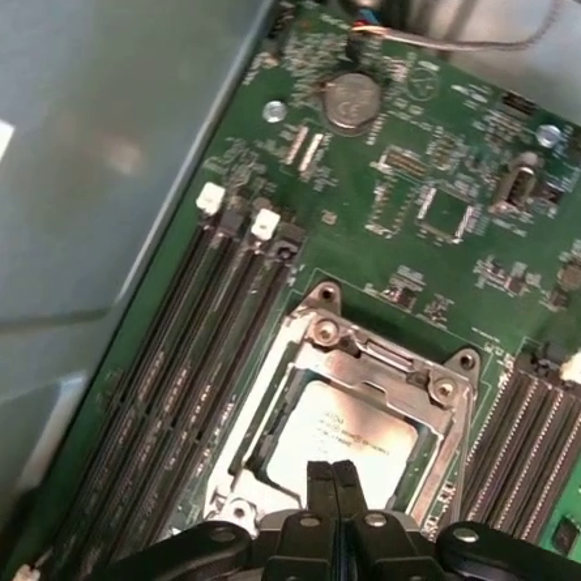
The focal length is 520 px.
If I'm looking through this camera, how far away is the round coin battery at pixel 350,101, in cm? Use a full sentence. The camera is separated from the round coin battery at pixel 350,101 by 18.4 cm.
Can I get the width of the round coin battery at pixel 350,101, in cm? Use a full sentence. The real width of the round coin battery at pixel 350,101 is roughly 2.0 cm.
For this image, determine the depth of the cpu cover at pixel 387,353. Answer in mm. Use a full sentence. The cpu cover at pixel 387,353 lies at roughly 181 mm from the camera.
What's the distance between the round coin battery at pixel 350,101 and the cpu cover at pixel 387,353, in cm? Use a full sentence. The distance separating the round coin battery at pixel 350,101 and the cpu cover at pixel 387,353 is roughly 9.0 cm.
